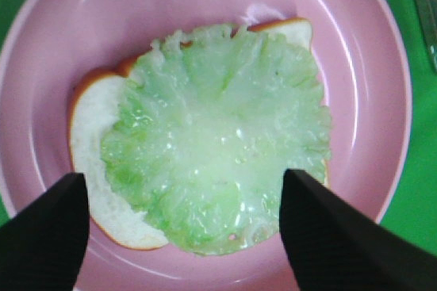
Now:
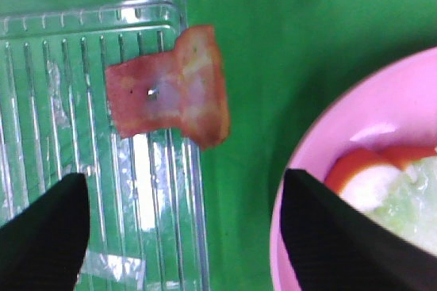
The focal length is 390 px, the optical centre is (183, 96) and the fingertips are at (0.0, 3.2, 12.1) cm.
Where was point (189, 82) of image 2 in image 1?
out of view
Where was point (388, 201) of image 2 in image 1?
[121, 112]
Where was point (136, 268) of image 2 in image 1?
out of view
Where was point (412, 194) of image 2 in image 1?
[141, 98]
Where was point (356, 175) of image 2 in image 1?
[82, 96]
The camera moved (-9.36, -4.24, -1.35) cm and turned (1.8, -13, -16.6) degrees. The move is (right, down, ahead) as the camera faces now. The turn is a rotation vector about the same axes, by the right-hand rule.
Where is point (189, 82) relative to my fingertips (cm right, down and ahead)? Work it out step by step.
Same point in image 1: out of view, so can't triangulate
Estimated depth ~ 15.2 cm
Right of the camera = (x - centre x) * depth / focal length = (189 - 183) * 15.2 / 390 = 0.2 cm
Down from the camera = (y - centre y) * depth / focal length = (82 - 96) * 15.2 / 390 = -0.5 cm
From the fingertips = (right, down, depth) - fingertips = (0.2, -0.5, 15.2) - (0.0, 3.2, 12.1) = (0.2, -3.7, 3.1) cm
Would the fingertips close on that exact spot? no
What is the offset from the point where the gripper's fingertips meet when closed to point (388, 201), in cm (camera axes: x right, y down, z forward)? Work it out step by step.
Same point in image 1: (121, 112)
Lens distortion: small
Corrected for the turn = (121, 112) rotated by (-1.8, 13, 16.6) degrees = (205, 118)
Disparity in x = 205 - 388 = -183 px
Pixels from centre = 205 - 183 = 22 px
Depth = (focal length * move right - pixels from centre * move ahead) / disparity = (390 * (-9.36) - 22 * (-1.35)) / (-183) = (-3650.4 - (-29.7)) / (-183) = -3620.7 / (-183) = 19.8 cm
Right of the camera = (x - centre x) * depth / focal length = (388 - 183) * 19.8 / 390 = 10.4 cm
Down from the camera = (y - centre y) * depth / focal length = (201 - 96) * 19.8 / 390 = 5.3 cm
From the fingertips = (right, down, depth) - fingertips = (10.4, 5.3, 19.8) - (0.0, 3.2, 12.1) = (10.4, 2.1, 7.7) cm
Would the fingertips close on that exact spot? no
